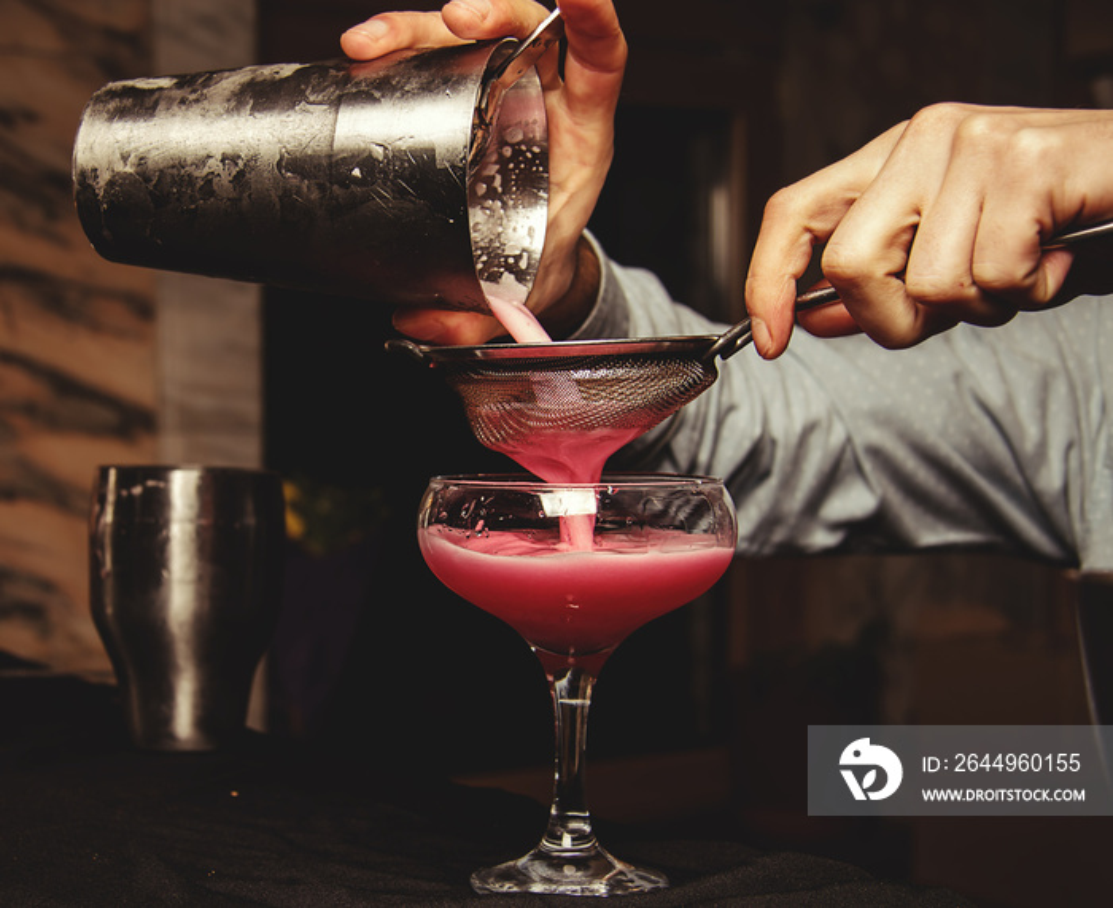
Query: Width of the coupe cocktail glass at (574, 613) please. Reply in plain English.
Result: roughly 8.8 cm
Query: Edge to edge, how wide is the metal cocktail shaker tin at (321, 175)? Reply in plain English.
Result: 7.8 cm or so.
Query: Longest side of the coupe cocktail glass at (574, 613) — how long? Reply in plain English.
Result: About 13.1 cm.
Query: Give me a length estimate for the metal cocktail shaker tin at (321, 175). Reply in plain English.
Result: Roughly 16.4 cm at its longest.
